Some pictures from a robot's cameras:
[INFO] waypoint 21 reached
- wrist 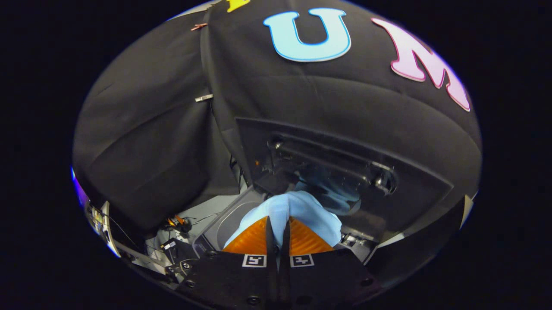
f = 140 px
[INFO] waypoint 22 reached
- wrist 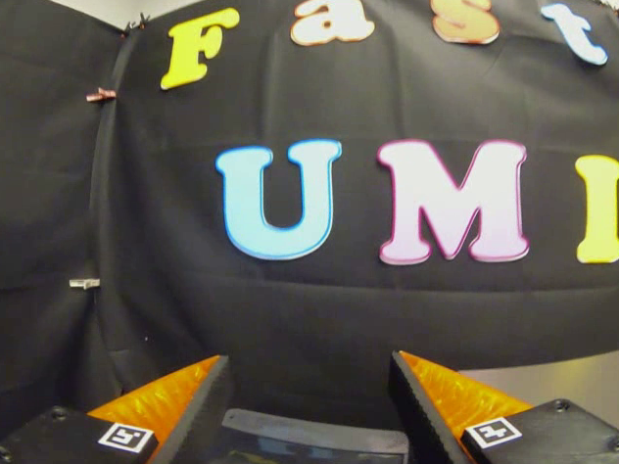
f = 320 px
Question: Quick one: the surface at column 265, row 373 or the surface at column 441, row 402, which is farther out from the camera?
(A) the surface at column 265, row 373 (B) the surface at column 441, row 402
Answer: A

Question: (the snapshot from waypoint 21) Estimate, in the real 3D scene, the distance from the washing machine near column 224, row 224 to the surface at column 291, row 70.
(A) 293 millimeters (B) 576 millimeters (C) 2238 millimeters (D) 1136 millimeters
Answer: B

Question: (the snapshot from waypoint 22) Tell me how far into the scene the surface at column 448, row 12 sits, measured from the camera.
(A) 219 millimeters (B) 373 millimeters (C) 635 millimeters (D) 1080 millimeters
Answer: C

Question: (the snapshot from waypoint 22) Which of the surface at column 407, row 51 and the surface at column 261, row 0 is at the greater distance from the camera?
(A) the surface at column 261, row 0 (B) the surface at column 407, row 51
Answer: A

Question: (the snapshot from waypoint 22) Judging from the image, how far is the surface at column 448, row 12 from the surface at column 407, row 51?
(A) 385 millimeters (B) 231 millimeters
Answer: B

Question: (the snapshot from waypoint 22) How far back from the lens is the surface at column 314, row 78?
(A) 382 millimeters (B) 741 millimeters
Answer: B

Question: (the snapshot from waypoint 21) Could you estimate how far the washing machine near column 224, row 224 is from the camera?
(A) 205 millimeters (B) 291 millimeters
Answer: B

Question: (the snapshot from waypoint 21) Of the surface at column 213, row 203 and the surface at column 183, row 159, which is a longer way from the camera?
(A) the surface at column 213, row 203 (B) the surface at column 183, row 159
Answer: A

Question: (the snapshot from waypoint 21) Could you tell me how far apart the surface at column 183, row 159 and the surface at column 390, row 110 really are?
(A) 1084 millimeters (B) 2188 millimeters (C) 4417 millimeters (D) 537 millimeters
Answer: A

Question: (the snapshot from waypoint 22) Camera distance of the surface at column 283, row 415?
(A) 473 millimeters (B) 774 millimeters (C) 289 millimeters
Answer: B

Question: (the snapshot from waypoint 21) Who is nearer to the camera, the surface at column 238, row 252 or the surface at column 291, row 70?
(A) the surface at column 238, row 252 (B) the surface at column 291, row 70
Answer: A

